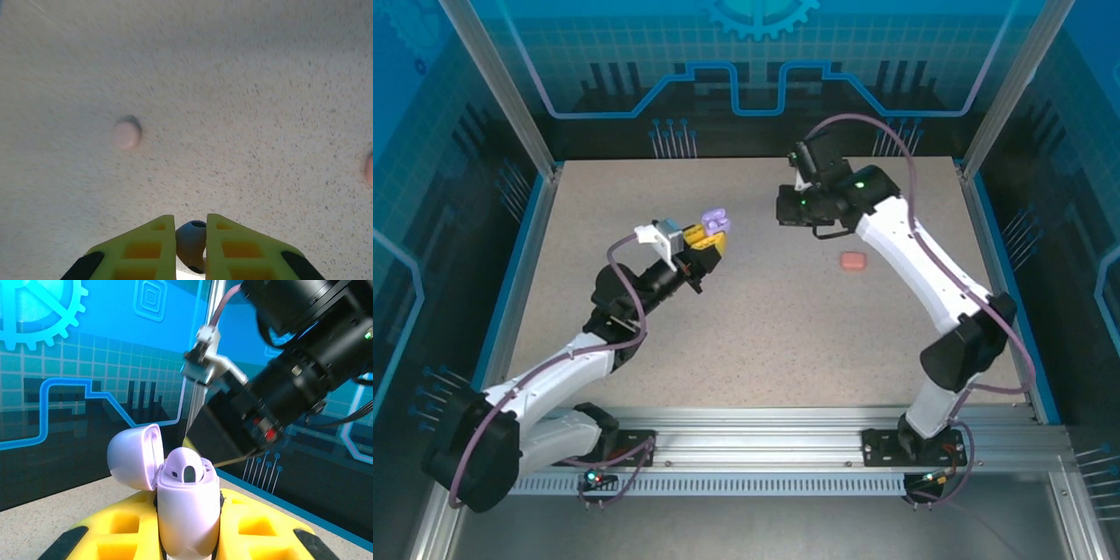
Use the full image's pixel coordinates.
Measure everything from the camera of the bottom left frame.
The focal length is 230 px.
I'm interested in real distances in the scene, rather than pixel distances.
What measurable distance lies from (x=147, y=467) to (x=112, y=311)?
1.967ft

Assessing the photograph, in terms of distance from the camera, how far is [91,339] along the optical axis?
0.544m

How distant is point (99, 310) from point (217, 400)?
47.5cm

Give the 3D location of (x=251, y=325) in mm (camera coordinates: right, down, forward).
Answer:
(220, -317, 758)

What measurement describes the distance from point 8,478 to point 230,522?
1.932 ft

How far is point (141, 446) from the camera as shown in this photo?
0.220 feet

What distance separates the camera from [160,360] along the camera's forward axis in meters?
0.728

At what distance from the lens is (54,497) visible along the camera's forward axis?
0.558 meters

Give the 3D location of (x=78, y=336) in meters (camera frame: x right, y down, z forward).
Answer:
(-0.250, -0.193, 0.521)

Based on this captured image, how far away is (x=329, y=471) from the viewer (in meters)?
0.653

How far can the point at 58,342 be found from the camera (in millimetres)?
491

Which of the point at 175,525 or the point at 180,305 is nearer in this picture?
the point at 175,525

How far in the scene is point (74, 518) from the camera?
1.649 ft

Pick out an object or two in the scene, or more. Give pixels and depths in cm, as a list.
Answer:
- purple charging case (186, 513): 6.3 cm

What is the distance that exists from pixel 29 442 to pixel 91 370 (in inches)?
8.54

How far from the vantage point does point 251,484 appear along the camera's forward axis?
807 millimetres

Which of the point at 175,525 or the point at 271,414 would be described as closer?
the point at 175,525

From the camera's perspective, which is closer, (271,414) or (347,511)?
(271,414)
